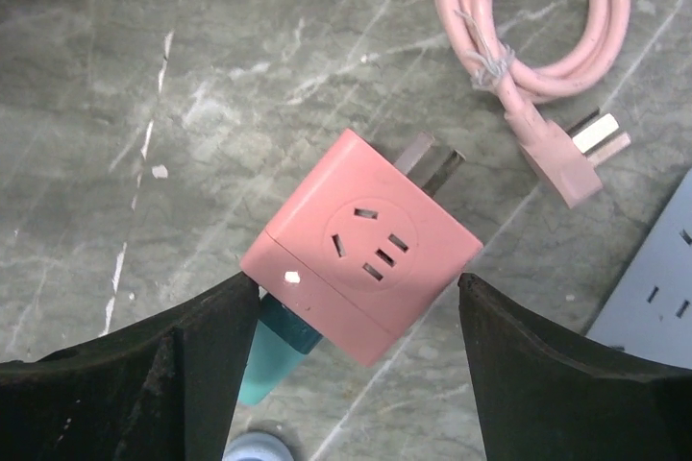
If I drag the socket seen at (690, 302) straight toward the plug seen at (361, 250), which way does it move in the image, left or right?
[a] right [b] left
[b] left

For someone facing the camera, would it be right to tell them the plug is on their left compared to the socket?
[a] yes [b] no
[b] no

